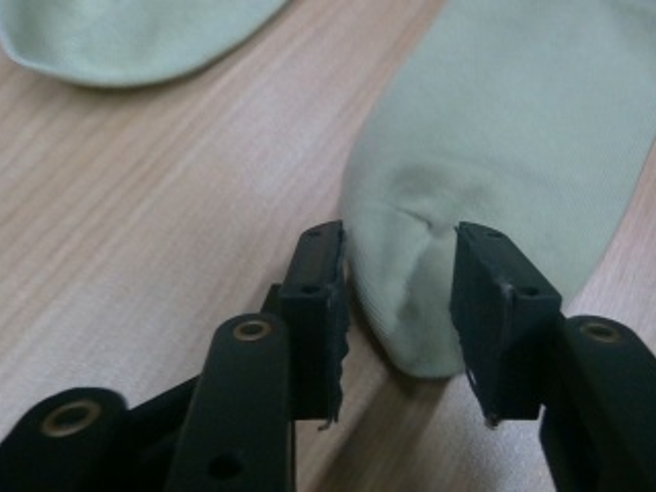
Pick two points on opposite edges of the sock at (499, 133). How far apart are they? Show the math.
Real size ~ 7.7 cm
Edges: (399, 69), (622, 212)
Apparent size = sqrt((622 - 399)**2 + (212 - 69)**2) = 265 px
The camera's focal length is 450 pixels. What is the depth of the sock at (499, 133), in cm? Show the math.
Distance = focal length * real size / apparent size = 450 * 7.7 / 265 = 13.1 cm
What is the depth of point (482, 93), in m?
0.14
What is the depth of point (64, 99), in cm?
13.1
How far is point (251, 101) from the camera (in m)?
0.13
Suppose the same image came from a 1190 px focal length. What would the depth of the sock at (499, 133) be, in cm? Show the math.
Distance = focal length * real size / apparent size = 1190 * 7.7 / 265 = 34.6 cm
